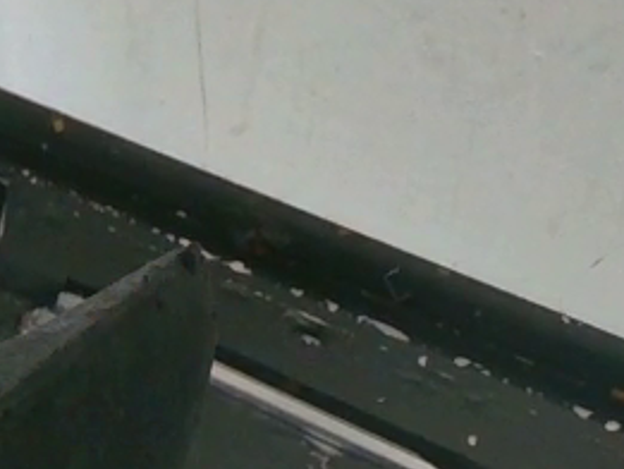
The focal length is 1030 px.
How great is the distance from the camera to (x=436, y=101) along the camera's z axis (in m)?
0.414

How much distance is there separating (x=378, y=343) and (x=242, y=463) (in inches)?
3.63

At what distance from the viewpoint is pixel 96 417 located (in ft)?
0.379

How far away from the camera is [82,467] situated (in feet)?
0.369

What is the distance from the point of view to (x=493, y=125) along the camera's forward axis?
40.4 centimetres

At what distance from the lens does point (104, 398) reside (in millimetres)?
117

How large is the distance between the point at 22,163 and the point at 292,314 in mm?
162

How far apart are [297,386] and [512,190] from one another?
0.136 metres

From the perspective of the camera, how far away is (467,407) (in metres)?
0.429

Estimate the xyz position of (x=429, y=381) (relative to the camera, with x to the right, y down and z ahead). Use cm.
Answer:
(5.0, 6.1, 43.6)

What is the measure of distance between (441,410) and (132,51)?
0.212m

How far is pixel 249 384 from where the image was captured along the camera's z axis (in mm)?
482

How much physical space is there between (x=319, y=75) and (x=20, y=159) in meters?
0.173

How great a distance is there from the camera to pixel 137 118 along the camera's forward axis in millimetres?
492

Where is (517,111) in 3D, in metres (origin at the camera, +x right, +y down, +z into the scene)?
(0.081, -0.048, 0.397)

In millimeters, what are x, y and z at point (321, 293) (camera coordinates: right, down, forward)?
(6, 25, 461)

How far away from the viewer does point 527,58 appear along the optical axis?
39.1cm
